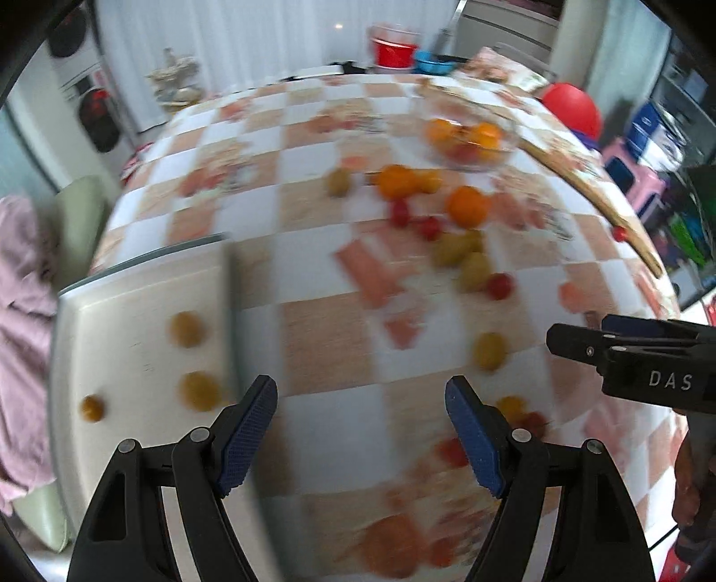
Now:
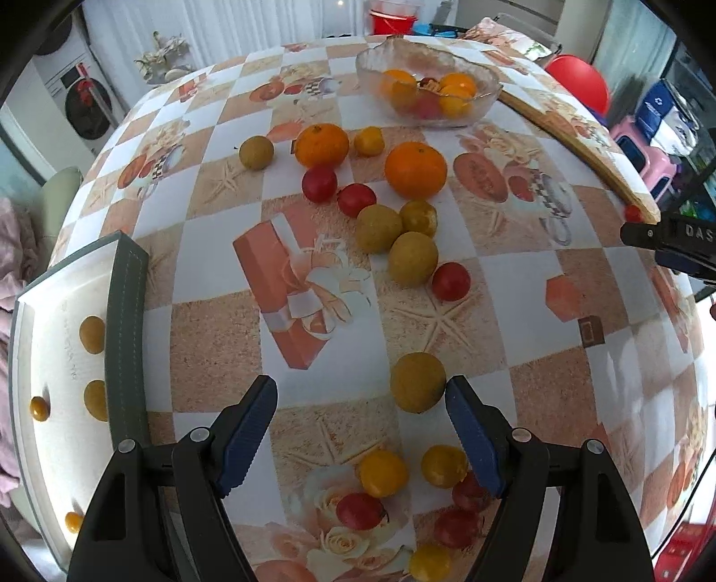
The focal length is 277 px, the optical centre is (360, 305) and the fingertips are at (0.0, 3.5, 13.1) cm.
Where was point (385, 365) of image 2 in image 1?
[465, 344]
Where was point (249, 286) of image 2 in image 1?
[353, 289]
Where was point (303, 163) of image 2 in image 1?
[386, 195]
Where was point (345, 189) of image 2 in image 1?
[423, 219]
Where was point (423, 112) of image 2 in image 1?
[463, 158]
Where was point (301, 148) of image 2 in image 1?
[387, 184]
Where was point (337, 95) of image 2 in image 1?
[389, 135]
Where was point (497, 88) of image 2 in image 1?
[516, 137]
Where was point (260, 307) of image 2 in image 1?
[364, 305]
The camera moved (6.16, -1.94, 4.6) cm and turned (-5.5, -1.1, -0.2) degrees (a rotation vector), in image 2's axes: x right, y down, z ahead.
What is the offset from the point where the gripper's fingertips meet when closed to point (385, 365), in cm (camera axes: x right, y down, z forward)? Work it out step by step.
Match in image 1: (465, 344)
Lens distortion: too large to triangulate
Estimated depth ≈ 13.3 cm
Right of the camera = (x − centre x) × depth ÷ focal length = (385 − 360) × 13.3 ÷ 277 = 1.2 cm
Down from the camera = (y − centre y) × depth ÷ focal length = (365 − 305) × 13.3 ÷ 277 = 2.9 cm
From the fingertips = (right, down, depth) − fingertips = (1.2, 2.9, 13.3) − (0.0, 3.5, 13.1) = (1.2, -0.6, 0.2) cm
Would closing now pinch that exact spot? yes
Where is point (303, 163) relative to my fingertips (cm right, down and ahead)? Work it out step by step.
Match in image 1: (386, 195)
Lens distortion: too large to triangulate
Estimated depth ≈ 16.3 cm
Right of the camera ≈ -3.8 cm
Down from the camera ≈ -9.4 cm
From the fingertips = (right, down, depth) − fingertips = (-3.8, -9.4, 16.3) − (0.0, 3.5, 13.1) = (-3.8, -12.9, 3.2) cm
Would closing now pinch that exact spot? no
